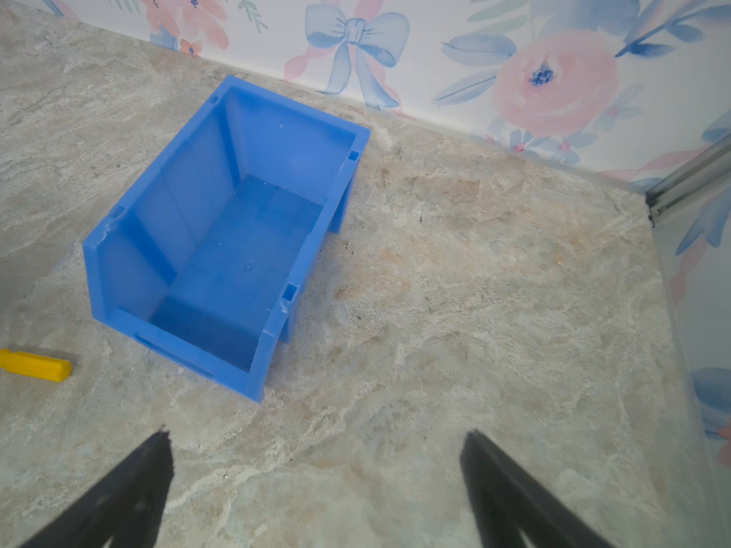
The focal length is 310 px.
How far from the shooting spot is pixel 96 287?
210 mm

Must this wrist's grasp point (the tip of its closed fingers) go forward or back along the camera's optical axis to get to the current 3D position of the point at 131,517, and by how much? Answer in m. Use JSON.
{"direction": "back", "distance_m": 0.027}

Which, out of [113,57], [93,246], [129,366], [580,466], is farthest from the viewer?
[113,57]

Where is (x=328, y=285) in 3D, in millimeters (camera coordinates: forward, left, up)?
(343, 44, -12)

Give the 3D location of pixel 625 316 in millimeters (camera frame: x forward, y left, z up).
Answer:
(409, -304, -47)

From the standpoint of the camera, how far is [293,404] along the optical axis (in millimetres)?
285

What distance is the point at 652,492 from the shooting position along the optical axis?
328 millimetres

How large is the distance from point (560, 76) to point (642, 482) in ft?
1.433

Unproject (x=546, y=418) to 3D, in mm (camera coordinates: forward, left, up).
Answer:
(335, -178, -135)

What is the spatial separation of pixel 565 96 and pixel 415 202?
24.4 cm

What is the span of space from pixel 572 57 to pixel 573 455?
0.426 metres

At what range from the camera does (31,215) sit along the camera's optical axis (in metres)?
0.299

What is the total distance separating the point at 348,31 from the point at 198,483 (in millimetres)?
529

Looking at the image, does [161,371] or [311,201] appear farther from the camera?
[311,201]

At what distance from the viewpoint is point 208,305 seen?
11.83 inches

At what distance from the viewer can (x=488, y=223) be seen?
42.9 centimetres

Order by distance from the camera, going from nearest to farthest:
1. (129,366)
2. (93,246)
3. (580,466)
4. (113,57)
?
(93,246), (129,366), (580,466), (113,57)

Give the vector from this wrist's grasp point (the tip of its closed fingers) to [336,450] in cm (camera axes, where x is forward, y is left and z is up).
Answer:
(18.4, 1.6, -9.9)

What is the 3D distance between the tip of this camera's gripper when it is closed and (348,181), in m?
0.211

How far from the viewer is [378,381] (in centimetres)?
31.2

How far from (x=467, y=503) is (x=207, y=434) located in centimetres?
23.8

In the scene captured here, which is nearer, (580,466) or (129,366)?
(129,366)

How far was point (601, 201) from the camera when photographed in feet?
1.599

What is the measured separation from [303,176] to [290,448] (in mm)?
267

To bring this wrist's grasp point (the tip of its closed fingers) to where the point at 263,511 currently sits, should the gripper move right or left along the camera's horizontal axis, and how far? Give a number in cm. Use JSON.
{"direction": "left", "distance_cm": 7.3}

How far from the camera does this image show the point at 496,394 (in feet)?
1.094

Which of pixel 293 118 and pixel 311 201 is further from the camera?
pixel 311 201
